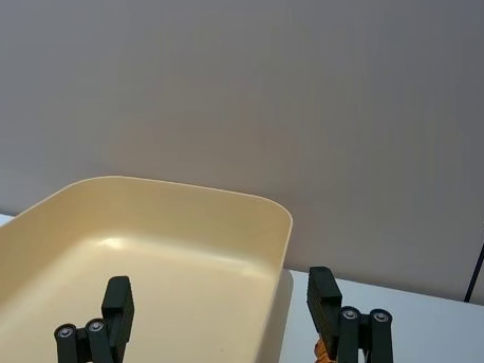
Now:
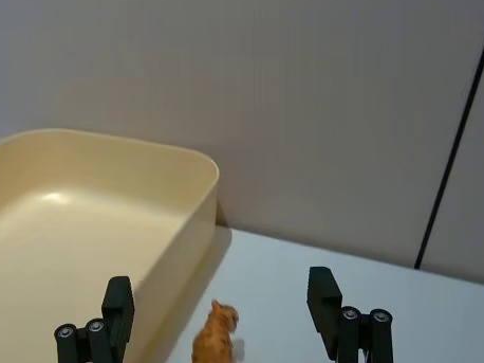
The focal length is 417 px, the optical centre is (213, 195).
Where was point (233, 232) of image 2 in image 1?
[293, 272]
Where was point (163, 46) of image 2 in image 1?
[238, 100]
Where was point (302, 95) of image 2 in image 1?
[368, 146]
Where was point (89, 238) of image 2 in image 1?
[156, 282]
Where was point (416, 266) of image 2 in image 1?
[466, 299]
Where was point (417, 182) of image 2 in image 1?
[470, 222]
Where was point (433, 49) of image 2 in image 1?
out of view
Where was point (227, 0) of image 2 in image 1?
[304, 63]
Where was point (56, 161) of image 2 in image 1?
[114, 207]
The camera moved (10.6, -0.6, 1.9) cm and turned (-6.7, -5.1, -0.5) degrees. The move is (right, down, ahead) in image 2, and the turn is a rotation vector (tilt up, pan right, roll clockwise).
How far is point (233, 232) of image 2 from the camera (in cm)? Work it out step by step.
Match in image 1: (293, 272)
Lens distortion: small
Without the rotation = (293, 272) rotated by (6.7, 5.1, 0.5) degrees = (330, 224)
Disparity in x = 330 - 233 = 97 px
Pixels from centre = 330 - 213 = 117 px
Depth = (focal length * move right - pixels from centre * move ahead) / disparity = (417 * 10.6 - 117 * 1.9) / 97 = (4420.2 - 222.3) / 97 = 4197.9 / 97 = 43.3 cm
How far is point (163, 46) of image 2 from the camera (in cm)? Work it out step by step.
Match in image 1: (238, 100)
Lens distortion: small
Without the rotation = (238, 100) rotated by (6.7, 5.1, 0.5) degrees = (278, 46)
Disparity in x = 278 - 163 = 115 px
Pixels from centre = 278 - 213 = 65 px
Depth = (focal length * move right - pixels from centre * move ahead) / disparity = (417 * 10.6 - 65 * 1.9) / 115 = (4420.2 - 123.5) / 115 = 4296.7 / 115 = 37.4 cm
